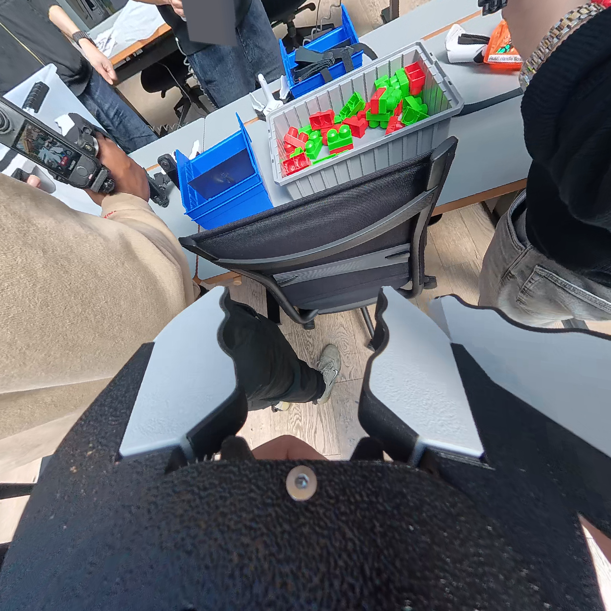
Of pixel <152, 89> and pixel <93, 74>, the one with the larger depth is pixel <152, 89>.
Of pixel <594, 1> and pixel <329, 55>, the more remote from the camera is pixel <329, 55>.
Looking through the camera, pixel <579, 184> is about 0.21 m away.
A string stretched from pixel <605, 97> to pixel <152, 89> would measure 2.89 m.
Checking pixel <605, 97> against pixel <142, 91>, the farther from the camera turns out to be pixel <142, 91>.
